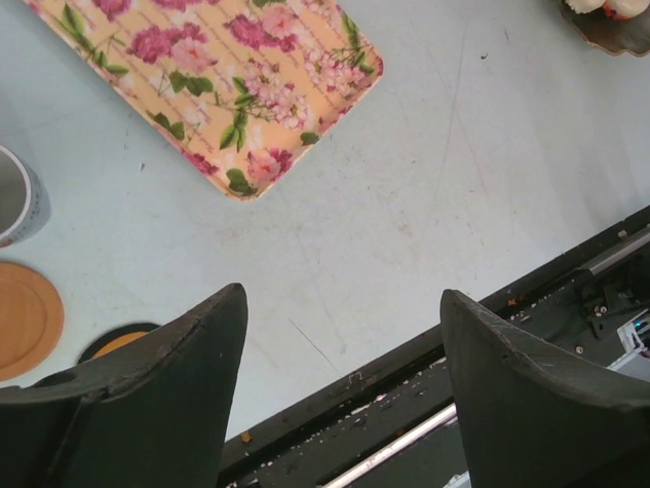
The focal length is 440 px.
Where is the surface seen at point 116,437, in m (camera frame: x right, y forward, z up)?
(-0.032, 0.069, -0.030)

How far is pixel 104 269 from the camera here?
1.212ft

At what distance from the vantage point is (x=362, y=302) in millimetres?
436

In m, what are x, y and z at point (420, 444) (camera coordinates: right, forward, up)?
(0.097, 0.441, -0.203)

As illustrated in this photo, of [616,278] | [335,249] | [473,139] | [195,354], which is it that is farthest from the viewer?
[616,278]

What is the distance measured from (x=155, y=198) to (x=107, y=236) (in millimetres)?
49

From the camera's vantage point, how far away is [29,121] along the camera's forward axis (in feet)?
1.19

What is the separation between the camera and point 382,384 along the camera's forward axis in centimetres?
44.0

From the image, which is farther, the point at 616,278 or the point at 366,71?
the point at 616,278

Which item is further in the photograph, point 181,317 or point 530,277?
point 530,277

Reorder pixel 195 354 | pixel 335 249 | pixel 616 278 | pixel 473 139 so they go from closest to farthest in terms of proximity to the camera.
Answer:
pixel 195 354 → pixel 335 249 → pixel 473 139 → pixel 616 278

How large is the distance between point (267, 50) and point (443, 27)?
0.681 ft

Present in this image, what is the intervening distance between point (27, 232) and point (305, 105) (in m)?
0.25

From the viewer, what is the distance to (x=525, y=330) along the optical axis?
490 mm

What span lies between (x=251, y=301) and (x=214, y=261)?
0.05 meters

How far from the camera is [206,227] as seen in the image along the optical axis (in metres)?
0.40

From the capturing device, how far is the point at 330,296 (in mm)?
427

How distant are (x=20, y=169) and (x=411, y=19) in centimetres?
39.6

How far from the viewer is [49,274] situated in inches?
14.09

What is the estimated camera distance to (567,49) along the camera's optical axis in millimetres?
542

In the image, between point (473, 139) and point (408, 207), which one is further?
point (473, 139)

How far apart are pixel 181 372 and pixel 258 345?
0.32m

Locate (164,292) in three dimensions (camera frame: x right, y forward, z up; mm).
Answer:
(-136, 382, -41)
